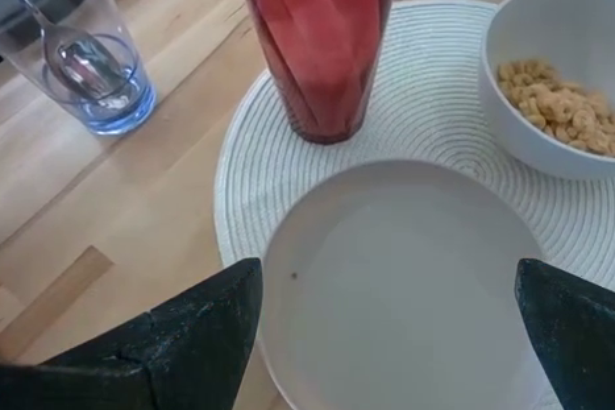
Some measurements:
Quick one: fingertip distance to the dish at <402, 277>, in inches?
7.0 inches.
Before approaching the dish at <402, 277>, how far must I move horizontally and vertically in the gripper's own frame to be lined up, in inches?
Right by 0.9 inches, down by 3.5 inches.
